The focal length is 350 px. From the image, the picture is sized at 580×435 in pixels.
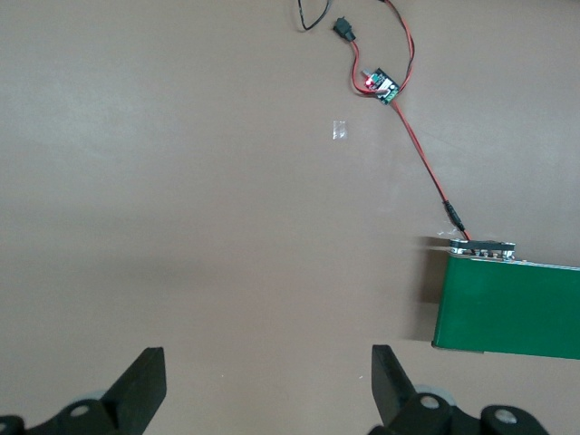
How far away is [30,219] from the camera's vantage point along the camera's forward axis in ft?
1.887

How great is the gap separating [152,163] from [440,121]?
18.81 inches

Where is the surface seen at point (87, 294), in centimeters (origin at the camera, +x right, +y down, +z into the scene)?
(-35.2, 12.6, 59.7)

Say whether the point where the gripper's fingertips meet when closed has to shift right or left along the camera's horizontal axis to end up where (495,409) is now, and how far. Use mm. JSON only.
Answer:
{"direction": "right", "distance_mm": 68}

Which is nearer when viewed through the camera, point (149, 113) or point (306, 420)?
point (149, 113)

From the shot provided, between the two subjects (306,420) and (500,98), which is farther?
(306,420)

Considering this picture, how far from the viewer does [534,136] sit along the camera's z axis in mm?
585

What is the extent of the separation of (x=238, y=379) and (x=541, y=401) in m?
0.568

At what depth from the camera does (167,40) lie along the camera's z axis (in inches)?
21.44

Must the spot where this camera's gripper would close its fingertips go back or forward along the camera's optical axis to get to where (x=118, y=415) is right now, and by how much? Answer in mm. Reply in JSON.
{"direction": "back", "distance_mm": 53}

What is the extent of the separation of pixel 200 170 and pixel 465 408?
0.647m

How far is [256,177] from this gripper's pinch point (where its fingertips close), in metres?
0.440

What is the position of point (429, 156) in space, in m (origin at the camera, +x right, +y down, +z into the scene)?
(0.227, -0.109, 0.584)

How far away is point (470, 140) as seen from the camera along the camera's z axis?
1.911ft

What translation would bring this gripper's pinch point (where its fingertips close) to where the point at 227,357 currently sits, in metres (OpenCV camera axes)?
(-0.107, 0.180, 0.457)

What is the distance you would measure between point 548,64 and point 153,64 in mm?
637

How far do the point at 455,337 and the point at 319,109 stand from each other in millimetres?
426

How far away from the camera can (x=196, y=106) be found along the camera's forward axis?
0.560 m

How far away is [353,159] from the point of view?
0.581 m

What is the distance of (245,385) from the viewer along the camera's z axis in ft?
2.068

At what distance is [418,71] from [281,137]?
24.5 centimetres

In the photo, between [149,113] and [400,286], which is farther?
[400,286]

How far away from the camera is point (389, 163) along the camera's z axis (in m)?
0.583

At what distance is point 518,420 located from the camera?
93 mm

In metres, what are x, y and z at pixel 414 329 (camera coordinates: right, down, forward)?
(0.218, 0.194, 0.627)
